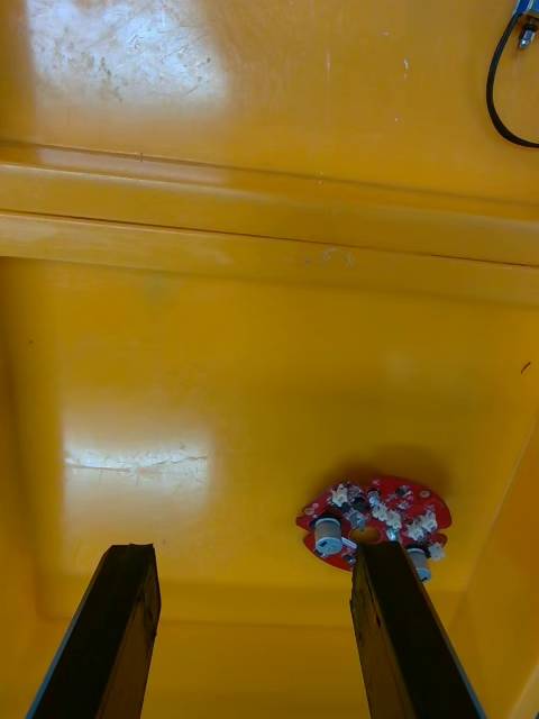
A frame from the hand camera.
[request] What's the z-distance of the point at (x=231, y=634) from the camera? (Unit: centimetres) Answer in JSON.
[reply] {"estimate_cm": 31.5}
[request] the camera and the point at (x=97, y=189) more than 6.7 cm apart? Answer in JSON.
[reply] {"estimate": true}
[request] The point at (x=174, y=611) is how far from the camera? (Unit: centimetres) Answer in JSON.
[reply] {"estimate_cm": 31.3}
